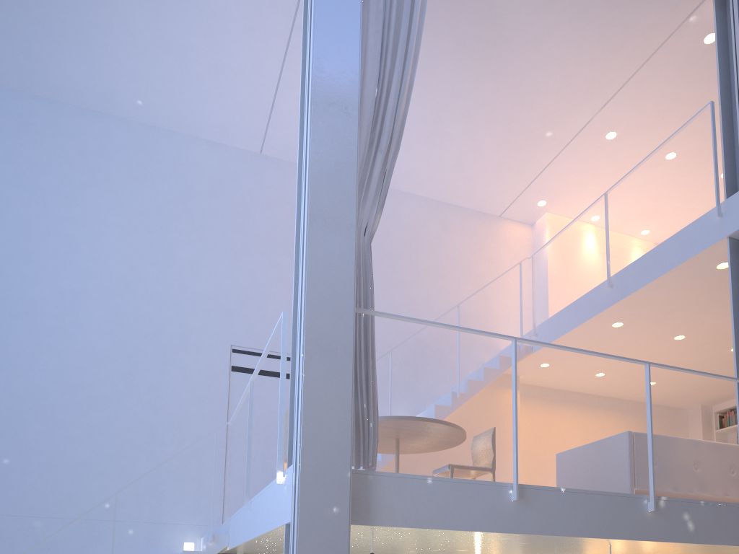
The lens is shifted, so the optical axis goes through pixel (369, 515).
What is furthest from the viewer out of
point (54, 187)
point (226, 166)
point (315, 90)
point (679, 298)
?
point (226, 166)

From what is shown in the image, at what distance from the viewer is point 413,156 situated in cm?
371

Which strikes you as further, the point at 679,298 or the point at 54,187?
the point at 54,187

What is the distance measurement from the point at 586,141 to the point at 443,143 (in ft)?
2.80

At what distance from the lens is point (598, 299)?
10.7 ft

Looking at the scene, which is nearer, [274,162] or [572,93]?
[572,93]

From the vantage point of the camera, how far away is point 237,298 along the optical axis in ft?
11.7

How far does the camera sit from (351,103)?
1.79 m

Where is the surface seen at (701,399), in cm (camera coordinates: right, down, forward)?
(259, -91, 464)

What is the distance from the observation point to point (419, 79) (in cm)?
315

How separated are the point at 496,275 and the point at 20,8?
300 cm

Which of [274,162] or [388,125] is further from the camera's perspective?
[274,162]

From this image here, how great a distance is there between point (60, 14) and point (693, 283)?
331 cm

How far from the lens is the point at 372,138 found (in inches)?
78.7

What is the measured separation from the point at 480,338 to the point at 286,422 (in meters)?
2.10

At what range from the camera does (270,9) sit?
2781 millimetres

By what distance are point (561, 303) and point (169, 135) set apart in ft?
8.96

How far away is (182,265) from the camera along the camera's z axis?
3.47 m

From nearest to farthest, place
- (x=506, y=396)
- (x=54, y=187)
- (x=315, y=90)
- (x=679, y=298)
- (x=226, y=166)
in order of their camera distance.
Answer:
(x=315, y=90), (x=679, y=298), (x=54, y=187), (x=226, y=166), (x=506, y=396)

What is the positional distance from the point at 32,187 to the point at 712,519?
3743 millimetres

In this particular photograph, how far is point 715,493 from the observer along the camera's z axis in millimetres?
2690

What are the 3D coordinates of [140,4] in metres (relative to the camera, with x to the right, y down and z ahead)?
(-1.07, -2.39, 2.77)

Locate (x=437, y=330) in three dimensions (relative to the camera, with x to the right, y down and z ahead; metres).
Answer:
(0.46, -1.25, 4.01)
